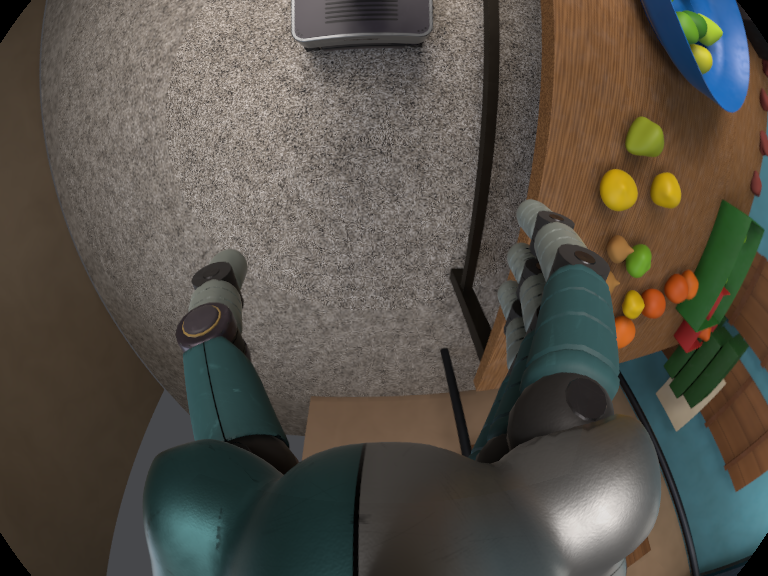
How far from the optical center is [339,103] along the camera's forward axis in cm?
108.4

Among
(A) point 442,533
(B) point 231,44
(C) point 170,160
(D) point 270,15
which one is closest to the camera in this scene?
(A) point 442,533

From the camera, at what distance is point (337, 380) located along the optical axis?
2310mm

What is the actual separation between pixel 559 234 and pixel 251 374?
0.166m

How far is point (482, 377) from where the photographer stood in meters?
1.016

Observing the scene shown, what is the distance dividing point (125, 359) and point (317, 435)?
2.318m

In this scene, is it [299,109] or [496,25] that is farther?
[299,109]

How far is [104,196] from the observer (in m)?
1.167

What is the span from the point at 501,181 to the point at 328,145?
0.931 metres

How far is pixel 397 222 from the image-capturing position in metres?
1.470

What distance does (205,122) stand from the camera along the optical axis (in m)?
1.053

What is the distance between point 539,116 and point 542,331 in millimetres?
699

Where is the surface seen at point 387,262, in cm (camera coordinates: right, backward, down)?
(2.1, -161.9, -15.1)

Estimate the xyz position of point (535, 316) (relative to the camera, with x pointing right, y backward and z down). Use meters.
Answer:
(0.079, -0.127, 0.015)

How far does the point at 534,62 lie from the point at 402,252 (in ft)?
4.384

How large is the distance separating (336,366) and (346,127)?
177.0 centimetres

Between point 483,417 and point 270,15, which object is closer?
point 270,15

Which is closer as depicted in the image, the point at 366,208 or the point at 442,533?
the point at 442,533

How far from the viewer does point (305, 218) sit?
4.705 ft

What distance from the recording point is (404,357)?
214.0 cm

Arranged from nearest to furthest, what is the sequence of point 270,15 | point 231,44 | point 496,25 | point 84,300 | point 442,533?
point 442,533
point 496,25
point 270,15
point 231,44
point 84,300

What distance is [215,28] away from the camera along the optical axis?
742mm

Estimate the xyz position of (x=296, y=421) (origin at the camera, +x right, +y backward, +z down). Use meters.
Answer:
(-1.018, -2.824, 1.553)
